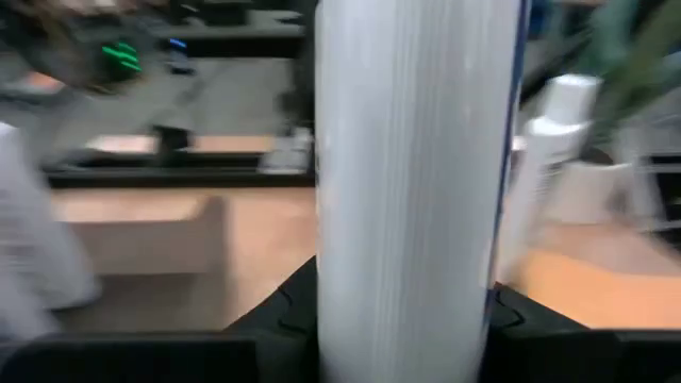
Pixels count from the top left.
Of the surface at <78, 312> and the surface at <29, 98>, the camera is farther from the surface at <29, 98>.
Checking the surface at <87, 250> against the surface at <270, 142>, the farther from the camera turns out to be the surface at <270, 142>.
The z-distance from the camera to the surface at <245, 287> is 31.1 centimeters.
